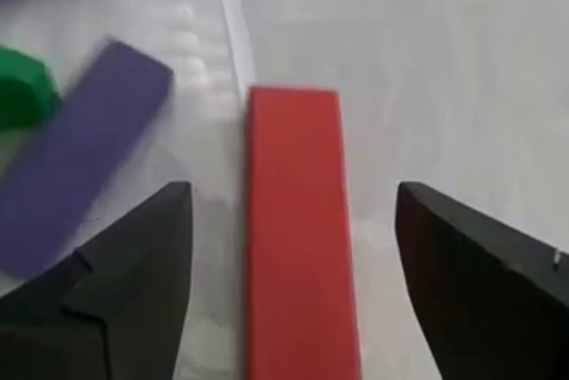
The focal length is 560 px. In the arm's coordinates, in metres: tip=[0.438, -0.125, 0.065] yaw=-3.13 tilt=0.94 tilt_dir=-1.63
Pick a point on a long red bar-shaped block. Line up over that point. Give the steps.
Long red bar-shaped block: at (301, 315)
Where the gripper would land: (255, 290)
Offset right in the picture: about 0.012 m
Offset up in the picture: about -0.006 m
Picture right, in the arm's axes = (cos(yaw), sin(yaw)) = (cos(-3.13), sin(-3.13)) = (-1.000, -0.012)
Picture up, in the arm's axes = (-sin(yaw), cos(yaw)) = (0.012, -1.000)
Move = offset right * picture right + offset up * picture up = 0.012 * (-1.000, -0.012) + (-0.006) * (0.012, -1.000) = (-0.012, 0.006) m
Target = tip + move = (0.438, -0.125) + (-0.012, 0.006) = (0.426, -0.119) m
Distance to move = sqrt((-0.012)^2 + 0.006^2) = 0.013 m
Lined up before moving (within 0.02 m)? 0.013 < 0.02, so yes
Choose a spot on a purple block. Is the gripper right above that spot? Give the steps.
Purple block: at (21, 225)
Where the gripper would land: (255, 290)
Offset right in the picture: about -0.065 m
Offset up in the picture: about 0.015 m
Picture right, in the arm's axes = (cos(yaw), sin(yaw)) = (cos(-3.13), sin(-3.13)) = (-1.000, -0.012)
Picture up, in the arm's axes = (-sin(yaw), cos(yaw)) = (0.012, -1.000)
Move = offset right * picture right + offset up * picture up = -0.065 * (-1.000, -0.012) + 0.015 * (0.012, -1.000) = (0.065, -0.014) m
Target = tip + move = (0.438, -0.125) + (0.065, -0.014) = (0.503, -0.139) m
Distance to move = sqrt(0.065^2 + (-0.014)^2) = 0.066 m
Lined up (within 0.02 m)? 0.066 >= 0.02, so no
